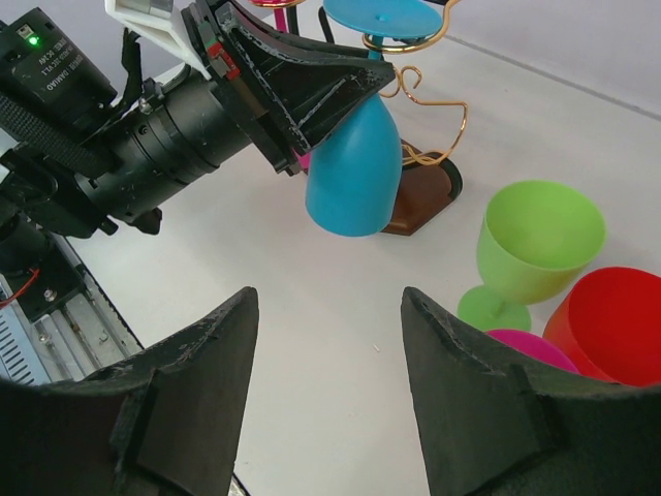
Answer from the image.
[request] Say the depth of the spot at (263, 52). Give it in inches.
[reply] 8.6 in
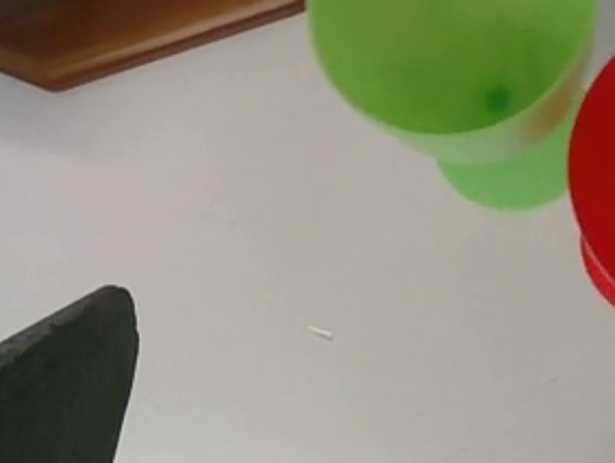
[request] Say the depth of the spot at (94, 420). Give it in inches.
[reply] 5.2 in
